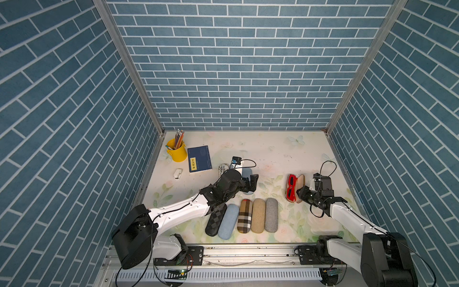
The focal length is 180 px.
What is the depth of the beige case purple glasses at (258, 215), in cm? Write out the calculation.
Real span ≈ 16.3 cm
Endpoints: (258, 197), (258, 233)
Span in the image = 233 - 197 = 36 px
Depth = focal length * real span / span in the image = 180 * 16.3 / 36 = 81.5 cm
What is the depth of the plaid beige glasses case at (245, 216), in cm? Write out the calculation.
Real span ≈ 15.4 cm
Endpoints: (244, 233), (246, 199)
Span in the image = sqrt((246 - 244)^2 + (233 - 199)^2) = 34 px
Depth = focal length * real span / span in the image = 180 * 15.4 / 34 = 81.5 cm
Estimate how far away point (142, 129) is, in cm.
104.8
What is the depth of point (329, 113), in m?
1.165
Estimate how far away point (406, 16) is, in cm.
69.7
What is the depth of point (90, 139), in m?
0.668
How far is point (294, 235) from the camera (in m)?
0.811
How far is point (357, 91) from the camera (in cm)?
98.2
